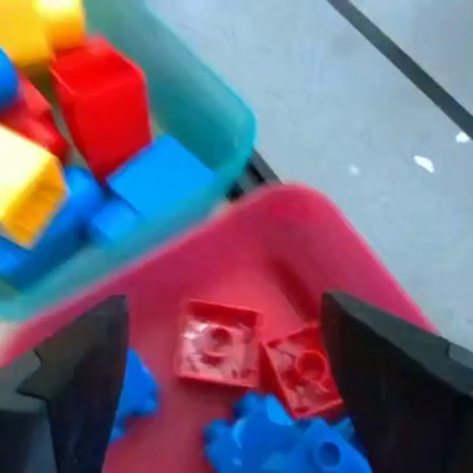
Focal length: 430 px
(1) Between the red block near column 97, row 79 and the blue block near column 166, row 172, which object is the closer one to the gripper's fingertips?
Solution: blue block
(2) is the gripper left of the small blue brick near column 22, row 264?
Solution: No
(3) Is the small blue brick near column 22, row 264 down or up from the blue block near column 166, row 172 as it appears in the image?
Solution: down
